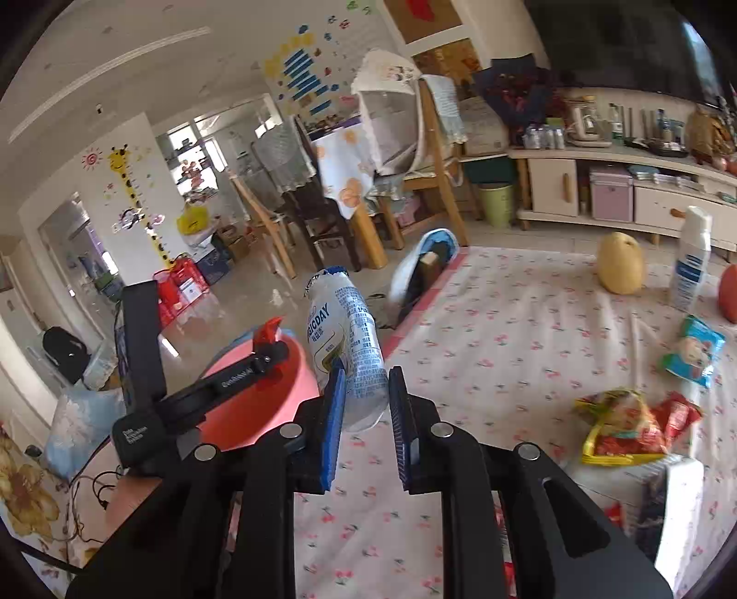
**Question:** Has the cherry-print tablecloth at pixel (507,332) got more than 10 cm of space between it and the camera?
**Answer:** yes

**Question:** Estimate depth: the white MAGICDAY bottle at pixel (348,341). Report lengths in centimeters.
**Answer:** 13.1

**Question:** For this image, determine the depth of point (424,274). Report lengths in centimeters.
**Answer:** 56.3

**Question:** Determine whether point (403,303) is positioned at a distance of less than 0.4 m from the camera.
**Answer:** no

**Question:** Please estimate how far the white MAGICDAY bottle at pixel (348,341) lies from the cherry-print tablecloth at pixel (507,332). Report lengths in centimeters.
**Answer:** 25.9

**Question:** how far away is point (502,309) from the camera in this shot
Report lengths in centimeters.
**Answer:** 35.2

